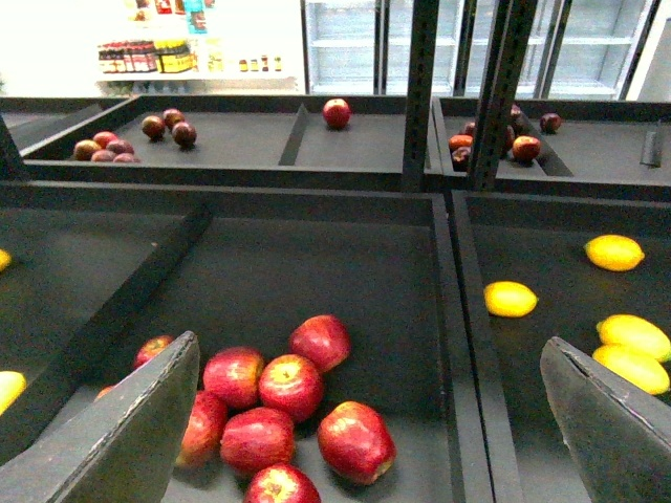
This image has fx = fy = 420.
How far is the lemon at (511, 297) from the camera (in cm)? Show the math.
Physical size ≈ 5.8 cm
Edges: (511, 281), (511, 316)
Apparent size = 316 - 281 = 35 px
Depth = focal length · physical size / apparent size = 420 · 5.8 / 35 = 69.6 cm
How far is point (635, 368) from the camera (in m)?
0.534
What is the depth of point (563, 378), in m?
0.092
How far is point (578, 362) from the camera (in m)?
0.088
